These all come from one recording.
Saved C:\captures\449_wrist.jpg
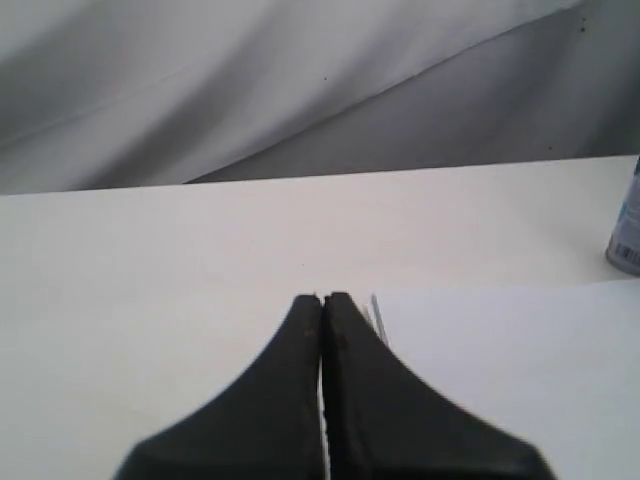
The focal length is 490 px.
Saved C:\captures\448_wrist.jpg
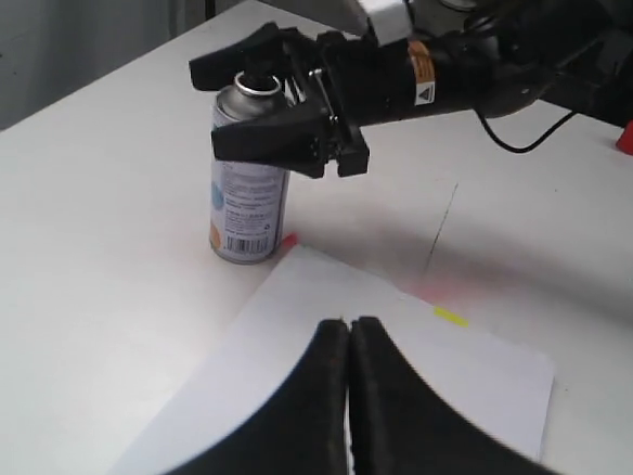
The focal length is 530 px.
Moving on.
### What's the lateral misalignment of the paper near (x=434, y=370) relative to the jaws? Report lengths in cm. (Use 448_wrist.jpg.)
right: 6.5

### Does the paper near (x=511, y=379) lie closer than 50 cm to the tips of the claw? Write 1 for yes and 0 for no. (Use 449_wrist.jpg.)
1

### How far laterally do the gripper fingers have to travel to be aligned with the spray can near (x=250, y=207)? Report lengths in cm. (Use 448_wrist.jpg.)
left: 7.2

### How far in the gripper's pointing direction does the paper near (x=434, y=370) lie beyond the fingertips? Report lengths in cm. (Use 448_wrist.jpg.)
23.9

